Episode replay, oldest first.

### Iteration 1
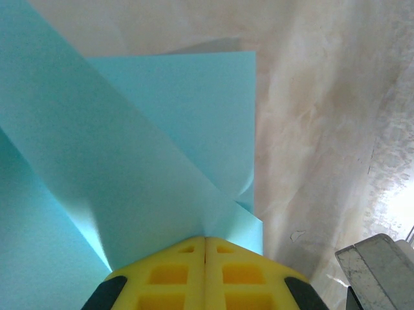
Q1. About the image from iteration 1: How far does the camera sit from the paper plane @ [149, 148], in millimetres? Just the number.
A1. 71


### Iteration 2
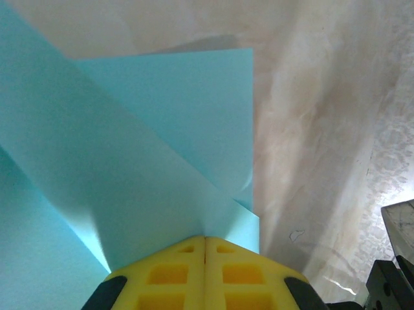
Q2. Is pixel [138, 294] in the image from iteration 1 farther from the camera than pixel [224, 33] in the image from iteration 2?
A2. no

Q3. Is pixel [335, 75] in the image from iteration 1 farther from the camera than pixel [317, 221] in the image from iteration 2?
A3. no


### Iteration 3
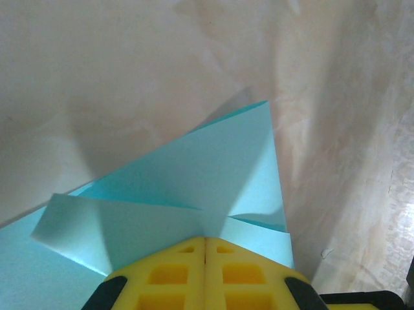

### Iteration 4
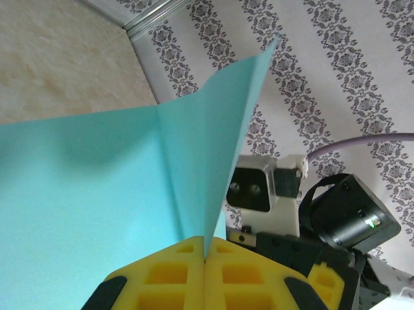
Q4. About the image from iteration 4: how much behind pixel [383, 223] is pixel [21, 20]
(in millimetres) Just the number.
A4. 147

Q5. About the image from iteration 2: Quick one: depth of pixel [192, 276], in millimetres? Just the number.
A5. 65

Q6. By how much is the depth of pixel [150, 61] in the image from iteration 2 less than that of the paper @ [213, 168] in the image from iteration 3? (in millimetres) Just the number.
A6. 25

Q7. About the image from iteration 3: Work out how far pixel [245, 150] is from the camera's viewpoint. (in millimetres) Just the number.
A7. 100

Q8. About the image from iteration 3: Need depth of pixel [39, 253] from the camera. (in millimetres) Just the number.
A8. 61

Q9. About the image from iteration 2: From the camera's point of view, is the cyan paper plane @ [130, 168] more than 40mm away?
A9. yes

